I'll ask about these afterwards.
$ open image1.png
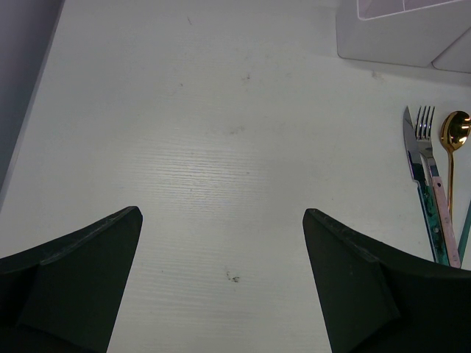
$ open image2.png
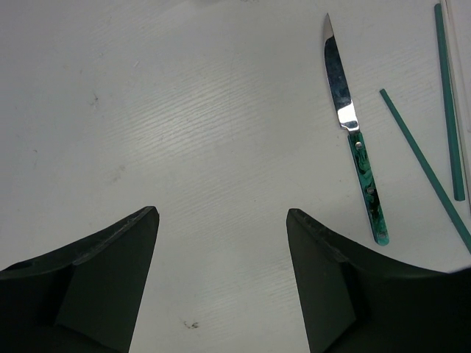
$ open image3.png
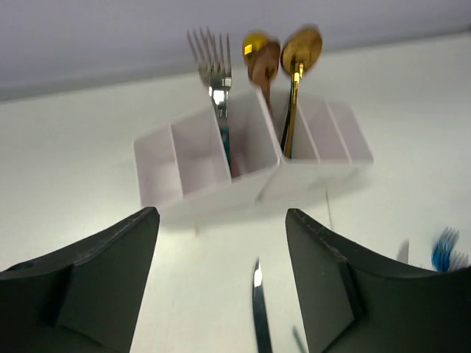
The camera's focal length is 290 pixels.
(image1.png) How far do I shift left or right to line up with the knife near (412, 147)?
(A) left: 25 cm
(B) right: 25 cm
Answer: B
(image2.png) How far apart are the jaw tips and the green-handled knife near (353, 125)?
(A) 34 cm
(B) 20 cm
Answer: B
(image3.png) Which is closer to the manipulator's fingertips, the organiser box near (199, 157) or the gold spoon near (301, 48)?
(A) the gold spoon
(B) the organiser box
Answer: A
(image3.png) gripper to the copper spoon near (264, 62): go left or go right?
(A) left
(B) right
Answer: B
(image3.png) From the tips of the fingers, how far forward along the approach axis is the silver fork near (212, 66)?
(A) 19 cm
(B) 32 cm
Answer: A
